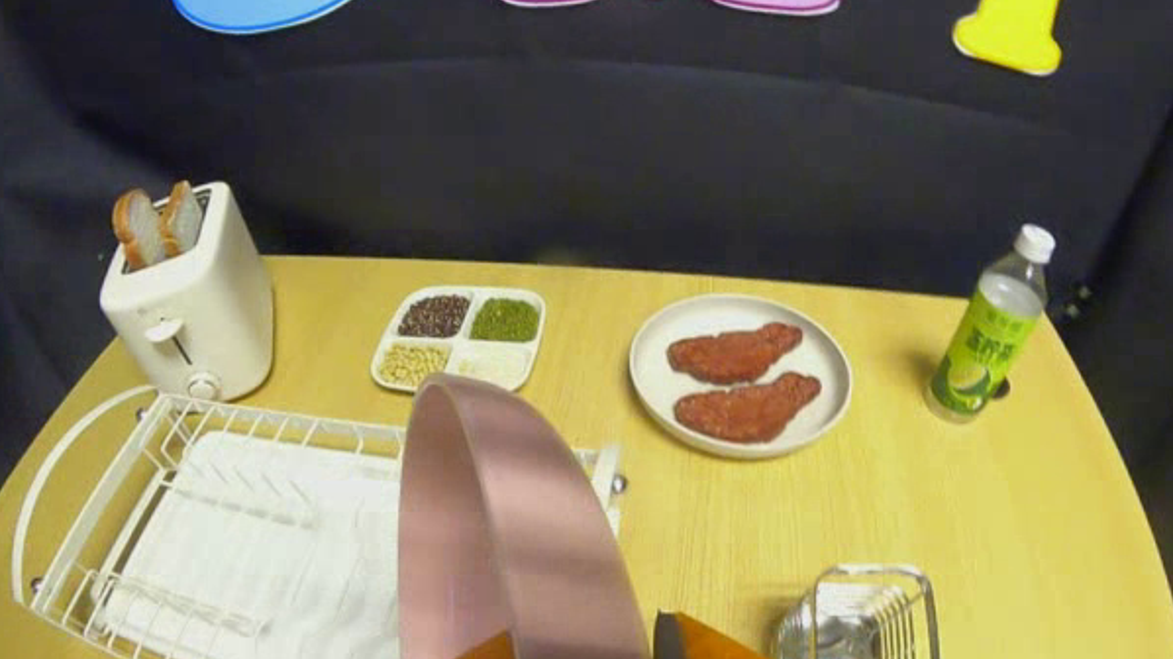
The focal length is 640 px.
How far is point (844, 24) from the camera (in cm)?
56.8
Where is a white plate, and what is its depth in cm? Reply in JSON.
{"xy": [740, 375], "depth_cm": 56.5}
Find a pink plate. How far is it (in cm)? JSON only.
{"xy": [522, 556], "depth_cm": 10.4}
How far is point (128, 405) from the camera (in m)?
0.536
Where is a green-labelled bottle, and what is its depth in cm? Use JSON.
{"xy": [989, 330], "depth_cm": 46.3}
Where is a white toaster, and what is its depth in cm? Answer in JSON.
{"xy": [193, 301], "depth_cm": 46.1}
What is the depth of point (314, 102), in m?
0.638
